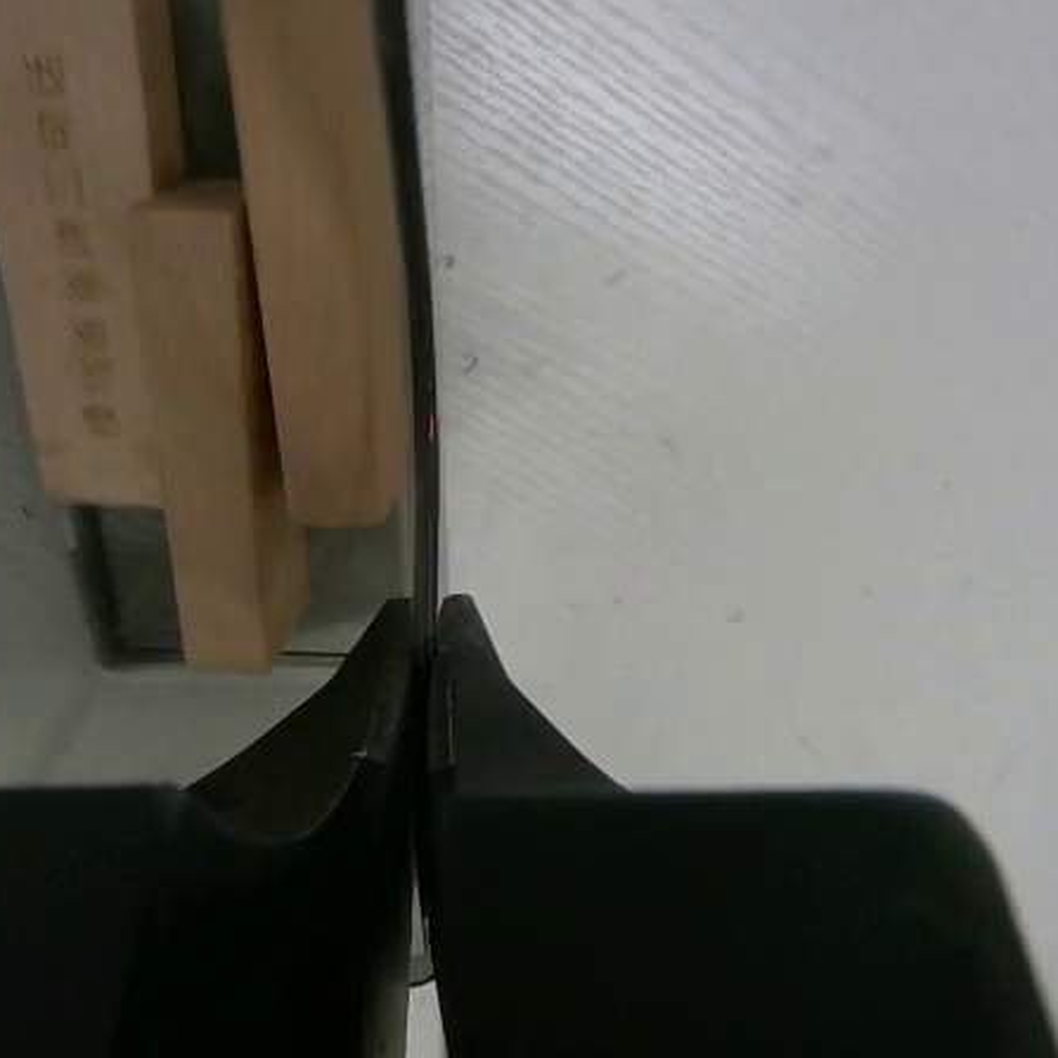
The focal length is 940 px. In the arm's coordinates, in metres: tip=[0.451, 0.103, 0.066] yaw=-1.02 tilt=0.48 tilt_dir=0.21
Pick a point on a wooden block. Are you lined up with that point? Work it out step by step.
Wooden block: at (69, 76)
Where the gripper would land: (407, 521)
Gap right in the picture ≈ -0.043 m
Gap up in the picture ≈ 0.079 m
Picture right, in the arm's axes = (cos(yaw), sin(yaw)) = (cos(-1.02), sin(-1.02)) = (0.523, -0.852)
Picture up, in the arm's axes = (-sin(yaw), cos(yaw)) = (0.852, 0.523)
Move = gap right · picture right + gap up · picture up = -0.043 · (0.523, -0.852) + 0.079 · (0.852, 0.523) = (0.045, 0.078) m
New position = tip + move = (0.451, 0.103) + (0.045, 0.078) = (0.496, 0.181) m
Distance to move = √(0.045² + 0.078²) = 0.090 m
Lined up (within 0.02 m)? 0.090 ≥ 0.02, so no
